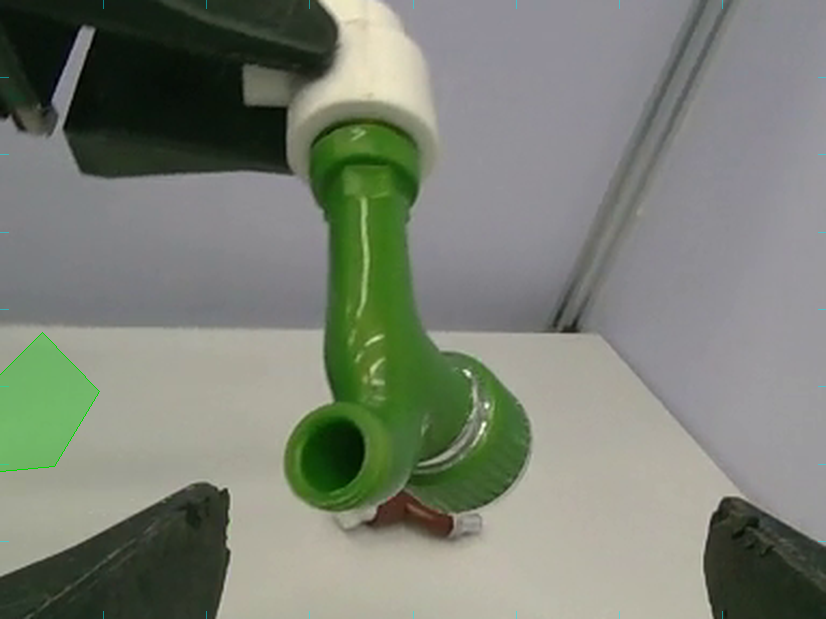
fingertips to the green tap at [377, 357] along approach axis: 40 millimeters
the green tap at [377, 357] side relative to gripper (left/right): left
